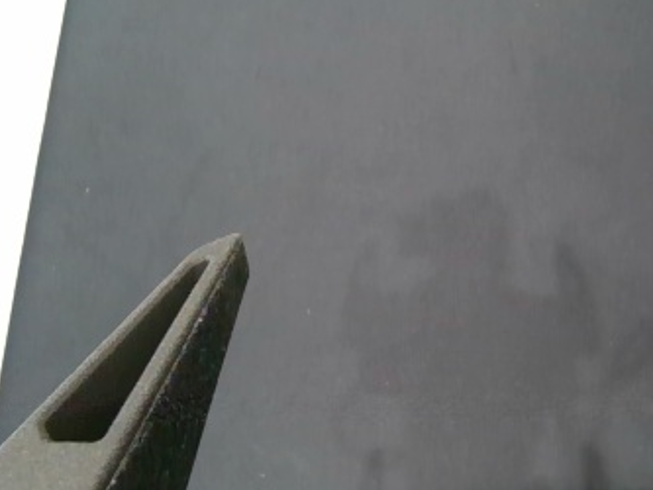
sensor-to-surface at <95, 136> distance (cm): 42.4
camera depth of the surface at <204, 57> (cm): 42.9
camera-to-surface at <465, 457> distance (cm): 30.2
